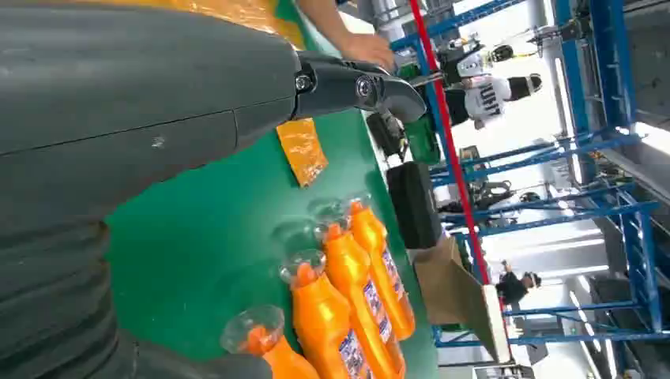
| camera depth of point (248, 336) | 328 millimetres |
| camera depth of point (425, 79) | 2417 millimetres |
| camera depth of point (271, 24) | 649 millimetres |
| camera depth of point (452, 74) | 3831 millimetres |
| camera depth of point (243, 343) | 325 millimetres |
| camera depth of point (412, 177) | 1004 millimetres |
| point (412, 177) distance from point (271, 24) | 568 millimetres |
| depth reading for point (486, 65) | 3778 millimetres |
